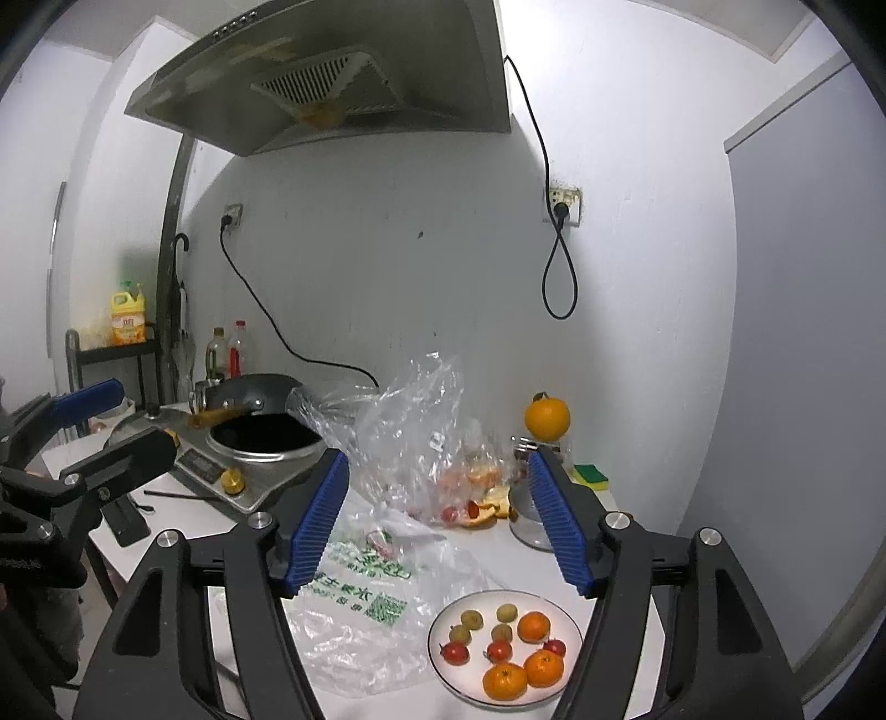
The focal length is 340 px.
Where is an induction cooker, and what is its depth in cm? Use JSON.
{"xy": [238, 476], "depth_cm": 43.4}
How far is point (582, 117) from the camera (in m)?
0.642
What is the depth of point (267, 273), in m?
0.893
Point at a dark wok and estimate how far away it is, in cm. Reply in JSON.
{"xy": [274, 391], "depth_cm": 67.0}
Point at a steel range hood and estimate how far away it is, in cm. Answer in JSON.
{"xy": [332, 83], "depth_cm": 53.0}
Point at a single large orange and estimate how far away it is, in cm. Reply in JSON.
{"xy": [547, 418], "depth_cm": 63.9}
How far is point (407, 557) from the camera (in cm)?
41.9
